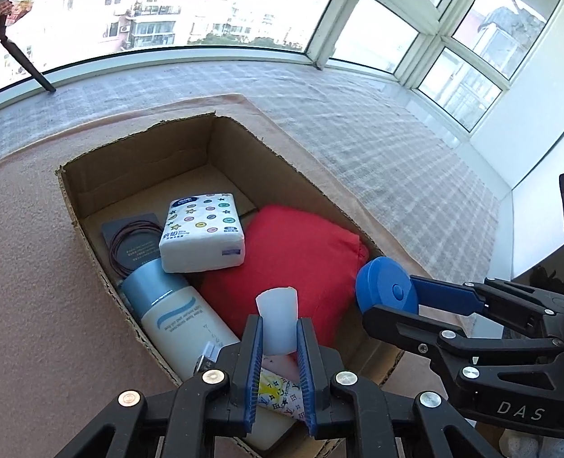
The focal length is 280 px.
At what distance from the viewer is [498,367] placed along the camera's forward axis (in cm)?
7.1

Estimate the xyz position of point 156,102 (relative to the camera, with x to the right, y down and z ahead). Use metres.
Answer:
(-0.187, -0.194, 0.357)

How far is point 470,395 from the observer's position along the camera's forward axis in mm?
69

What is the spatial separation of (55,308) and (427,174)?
642 millimetres

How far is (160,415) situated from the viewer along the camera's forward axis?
0.060m

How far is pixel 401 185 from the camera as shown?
0.443m

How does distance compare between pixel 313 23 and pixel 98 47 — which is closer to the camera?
pixel 98 47

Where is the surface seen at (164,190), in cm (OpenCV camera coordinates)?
(-11.4, -3.9, 25.1)

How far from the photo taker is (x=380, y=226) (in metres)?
0.338

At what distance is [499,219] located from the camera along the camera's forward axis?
0.609 meters

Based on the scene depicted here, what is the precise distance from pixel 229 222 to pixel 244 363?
110 millimetres

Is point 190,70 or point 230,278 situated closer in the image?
point 230,278

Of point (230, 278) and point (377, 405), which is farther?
point (230, 278)

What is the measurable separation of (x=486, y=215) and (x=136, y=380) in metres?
0.766

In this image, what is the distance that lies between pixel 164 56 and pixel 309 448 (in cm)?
63.4

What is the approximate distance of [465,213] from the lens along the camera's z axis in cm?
50.4

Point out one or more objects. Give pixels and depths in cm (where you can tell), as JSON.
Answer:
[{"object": "open cardboard box", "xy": [73, 204]}, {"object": "dotted tissue pack", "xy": [203, 231], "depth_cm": 16.7}, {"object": "round blue disc", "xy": [385, 290], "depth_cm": 14.9}, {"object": "grey-blue cap", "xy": [153, 286], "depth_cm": 16.1}, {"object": "white cap", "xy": [276, 317], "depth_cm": 11.7}]

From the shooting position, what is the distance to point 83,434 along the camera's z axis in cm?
4.3
